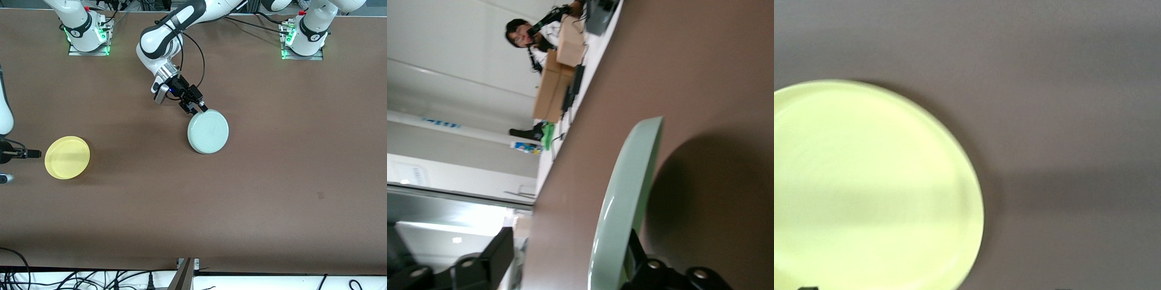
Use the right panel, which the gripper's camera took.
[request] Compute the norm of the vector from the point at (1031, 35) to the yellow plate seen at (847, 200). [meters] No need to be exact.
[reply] 0.17 meters
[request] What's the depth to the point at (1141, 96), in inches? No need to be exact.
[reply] 10 inches
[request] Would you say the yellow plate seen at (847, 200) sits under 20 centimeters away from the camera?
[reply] no
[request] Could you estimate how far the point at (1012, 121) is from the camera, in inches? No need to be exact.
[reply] 10 inches
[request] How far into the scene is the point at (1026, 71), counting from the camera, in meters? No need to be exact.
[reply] 0.25 meters
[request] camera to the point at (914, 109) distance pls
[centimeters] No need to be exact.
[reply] 24 centimeters
